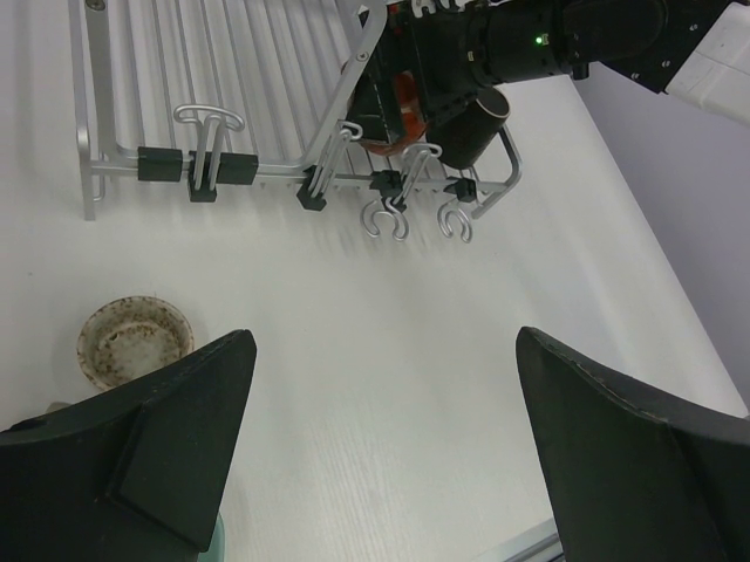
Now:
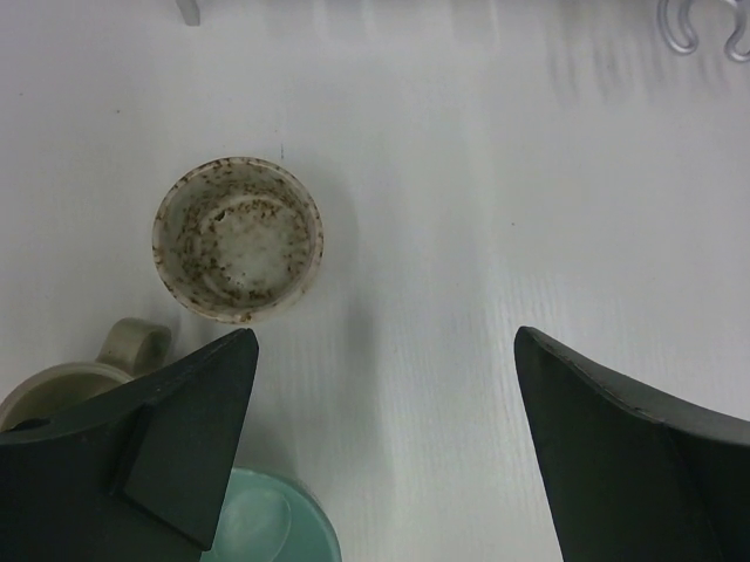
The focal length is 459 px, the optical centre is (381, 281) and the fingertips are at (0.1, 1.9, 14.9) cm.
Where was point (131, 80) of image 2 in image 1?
[43, 254]
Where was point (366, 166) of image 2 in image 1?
[212, 302]
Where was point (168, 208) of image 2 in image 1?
[88, 329]
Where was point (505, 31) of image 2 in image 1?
[289, 223]
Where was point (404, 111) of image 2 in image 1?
[234, 269]
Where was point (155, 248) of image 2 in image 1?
[79, 353]
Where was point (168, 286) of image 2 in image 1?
[89, 376]
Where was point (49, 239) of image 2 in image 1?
out of view
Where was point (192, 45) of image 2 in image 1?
[90, 233]
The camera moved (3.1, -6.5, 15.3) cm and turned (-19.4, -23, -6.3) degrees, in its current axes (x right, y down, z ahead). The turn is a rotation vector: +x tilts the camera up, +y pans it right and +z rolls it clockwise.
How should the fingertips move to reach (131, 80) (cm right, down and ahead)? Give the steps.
Match in image 1: (43, 254)
Lens distortion: small
With the camera's turn undone = (43, 254) rotated by (19.4, 23, 6.3) degrees = (269, 82)
Shift in x = 269 - 131 = 138 px
Pixels from centre = 269 - 381 = -112 px
Depth = (focal length * move right - pixels from centre * move ahead) / shift = (459 * 3.1 - (-112) * 15.3) / 138 = (1422.9 - (-1713.6)) / 138 = 3136.5 / 138 = 22.7 cm
Right of the camera: about -12.5 cm
Down from the camera: about -10.1 cm
From the fingertips = (right, down, depth) - fingertips = (-12.5, -10.1, 22.7) - (0.1, 1.9, 14.9) = (-12.6, -12.0, 7.8) cm
Is that point where the fingertips would close? no
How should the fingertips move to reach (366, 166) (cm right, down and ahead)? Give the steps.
Match in image 1: (212, 302)
Lens distortion: small
With the camera's turn undone = (212, 302) rotated by (19.4, 23, 6.3) degrees = (409, 136)
Shift in x = 409 - 366 = 43 px
Pixels from centre = 409 - 381 = 28 px
Depth = (focal length * move right - pixels from centre * move ahead) / shift = (459 * 3.1 - 28 * 15.3) / 43 = (1422.9 - 428.4) / 43 = 994.5 / 43 = 23.1 cm
Right of the camera = (x - centre x) * depth / focal length = (366 - 381) * 23.1 / 459 = -0.8 cm
Down from the camera = (y - centre y) * depth / focal length = (166 - 281) * 23.1 / 459 = -5.8 cm
From the fingertips = (right, down, depth) - fingertips = (-0.8, -5.8, 23.1) - (0.1, 1.9, 14.9) = (-0.9, -7.7, 8.2) cm
Is that point where the fingertips would close? no
